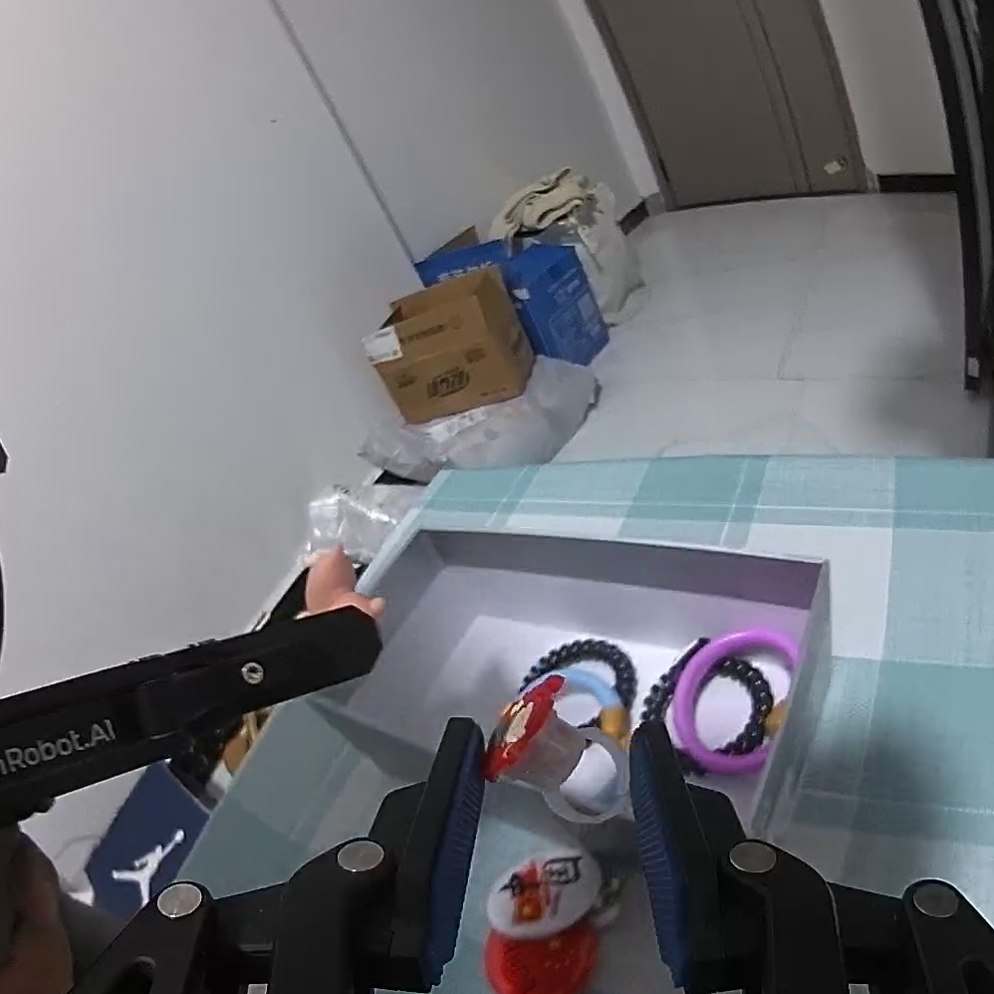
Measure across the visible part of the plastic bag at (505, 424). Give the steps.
True span ≈ 45.2 cm
Endpoints: (394, 472), (598, 385)
Apparent span = √((598 - 394)² + (472 - 385)²) = 222 px
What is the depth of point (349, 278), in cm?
110.1
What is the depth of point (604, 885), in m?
0.189
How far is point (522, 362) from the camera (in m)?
1.150
